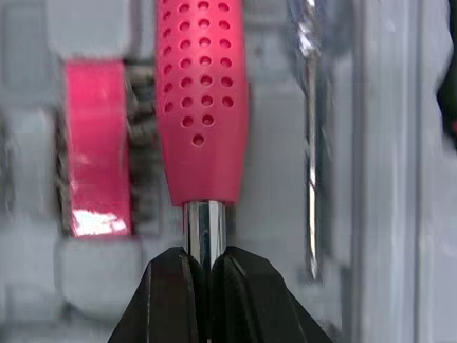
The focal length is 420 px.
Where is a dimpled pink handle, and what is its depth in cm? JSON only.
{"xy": [202, 86], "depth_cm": 9.6}
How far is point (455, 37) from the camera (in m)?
0.106
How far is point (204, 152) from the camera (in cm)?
9.6
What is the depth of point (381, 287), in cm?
11.0
